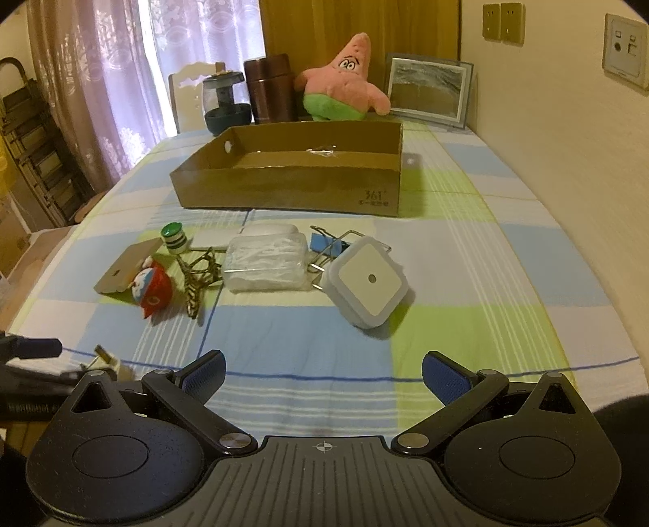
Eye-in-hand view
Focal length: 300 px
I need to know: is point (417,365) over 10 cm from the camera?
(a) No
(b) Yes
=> b
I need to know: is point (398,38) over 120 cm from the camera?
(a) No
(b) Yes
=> a
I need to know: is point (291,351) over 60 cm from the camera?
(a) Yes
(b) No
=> b
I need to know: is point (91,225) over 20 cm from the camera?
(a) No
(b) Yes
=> b
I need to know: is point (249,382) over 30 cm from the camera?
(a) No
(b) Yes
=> a
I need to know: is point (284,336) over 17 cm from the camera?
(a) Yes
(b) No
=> a
